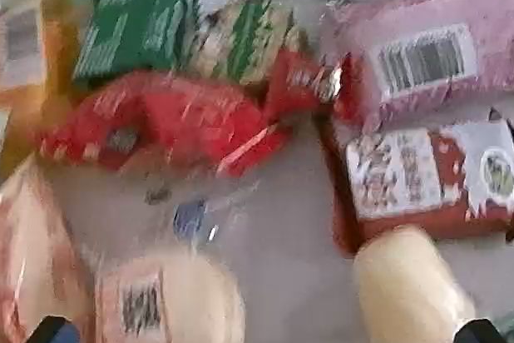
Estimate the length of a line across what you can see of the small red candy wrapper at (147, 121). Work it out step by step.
True span ≈ 8.0 cm
Endpoints: (70, 117), (279, 128)
Apparent span = √((279 - 70)² + (128 - 117)²) = 209 px
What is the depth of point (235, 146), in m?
0.167
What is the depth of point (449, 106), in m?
0.204
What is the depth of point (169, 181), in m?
0.195
